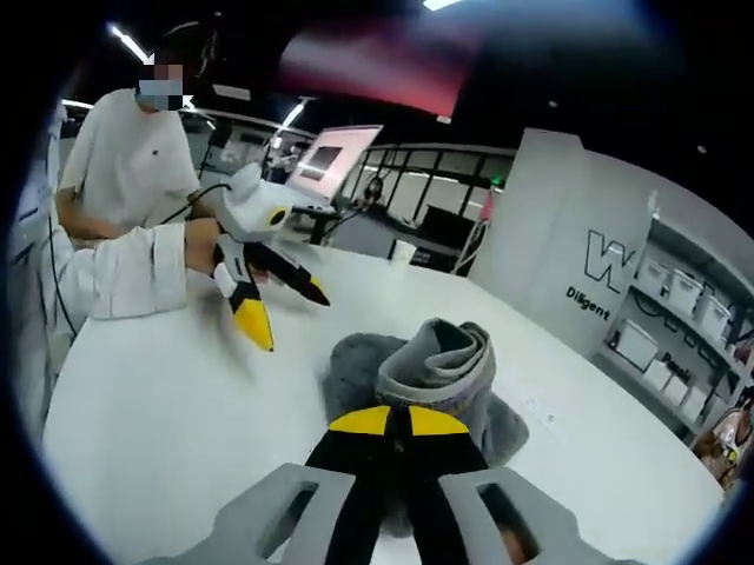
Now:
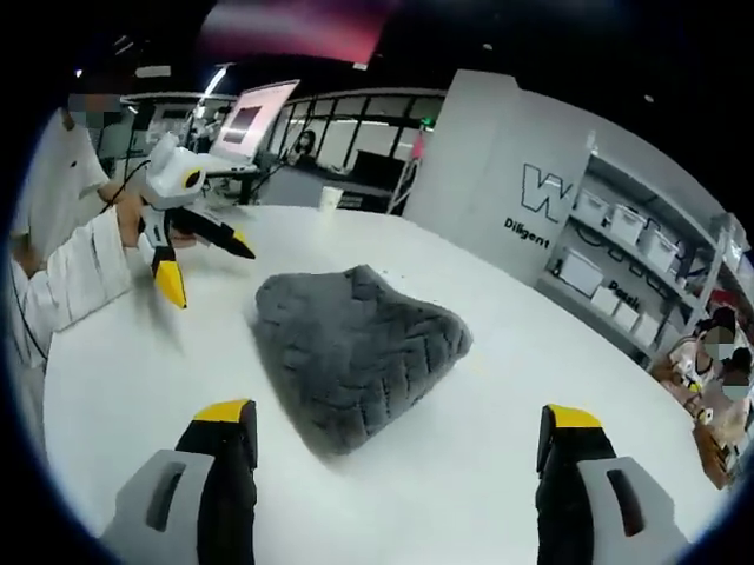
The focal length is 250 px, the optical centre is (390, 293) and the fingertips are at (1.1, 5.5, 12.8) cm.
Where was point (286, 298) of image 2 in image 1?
[373, 361]
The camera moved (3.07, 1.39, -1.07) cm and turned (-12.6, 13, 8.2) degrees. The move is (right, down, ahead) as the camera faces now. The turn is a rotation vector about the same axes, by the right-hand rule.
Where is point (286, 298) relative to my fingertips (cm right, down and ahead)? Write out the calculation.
In image 1: (373, 361)
Lens distortion: too large to triangulate
Depth ~ 22.8 cm
Right of the camera ~ -10.1 cm
Down from the camera ~ 0.5 cm
Offset = (right, down, depth) - fingertips = (-10.1, 0.5, 22.8) - (1.1, 5.5, 12.8) = (-11.2, -5.0, 10.0) cm
Would closing now pinch that exact spot? no
